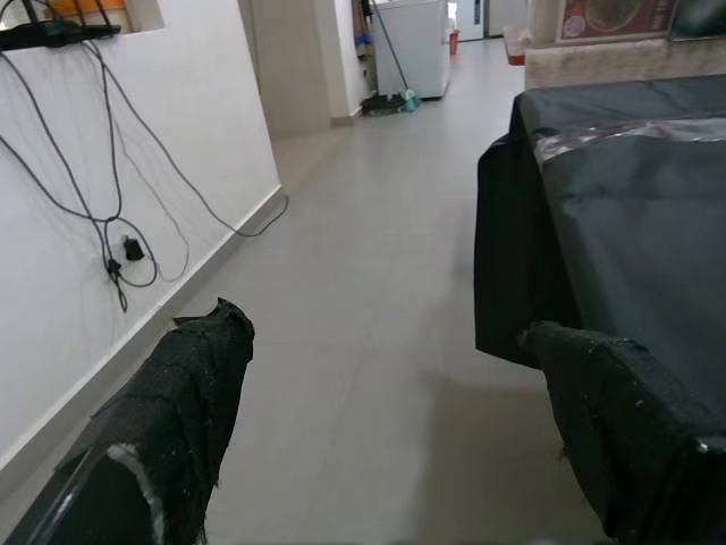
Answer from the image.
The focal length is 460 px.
* **distance from camera to point (438, 502):** 84.5cm
* **point (70, 217) z-depth:** 110.5cm
* **Distance (point (203, 496), point (664, 229)):** 28.0cm
